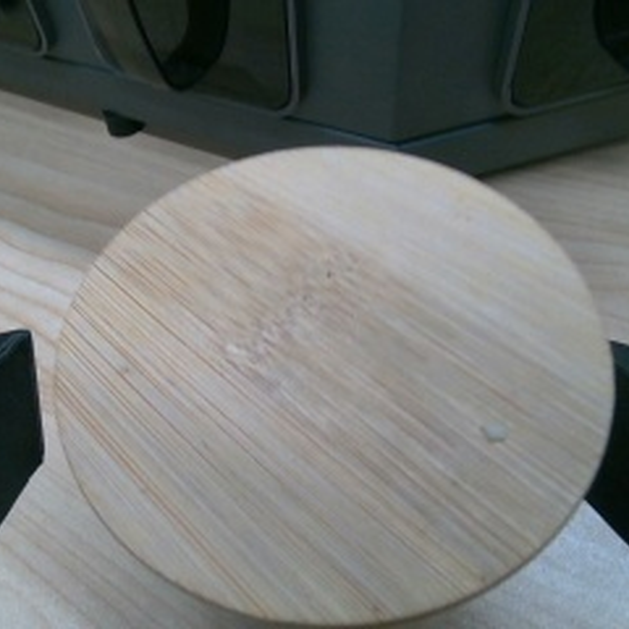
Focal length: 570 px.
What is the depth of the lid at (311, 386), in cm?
6.7
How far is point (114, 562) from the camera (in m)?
0.142
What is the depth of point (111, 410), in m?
0.069
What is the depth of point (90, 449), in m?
0.067
